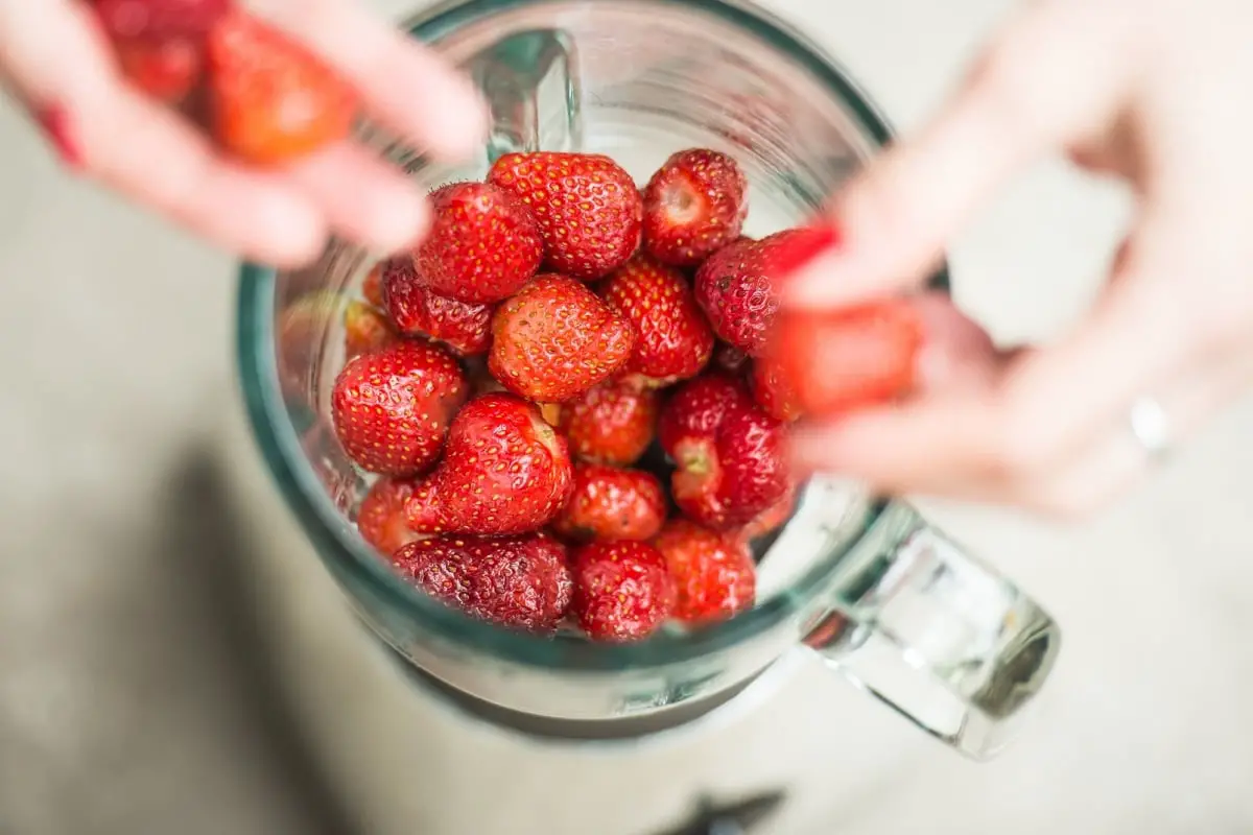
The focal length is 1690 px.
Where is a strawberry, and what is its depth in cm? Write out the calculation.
Pixel: (494, 577)
Edges: (393, 557), (571, 592)
Span in the image = √((571 − 393)² + (592 − 557)²) = 181 px
Real span ≈ 3.4 cm
Distance = focal length × real span ÷ span in the image = 1690 × 3.4 ÷ 181 = 31.7 cm
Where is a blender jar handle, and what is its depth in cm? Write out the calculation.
Pixel: (938, 635)
Edges: (847, 557), (1020, 710)
Span in the image = √((1020 − 847)² + (710 − 557)²) = 231 px
Real span ≈ 4.3 cm
Distance = focal length × real span ÷ span in the image = 1690 × 4.3 ÷ 231 = 31.5 cm
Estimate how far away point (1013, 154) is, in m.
0.26
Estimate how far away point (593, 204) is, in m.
0.33
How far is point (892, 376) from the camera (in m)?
0.28
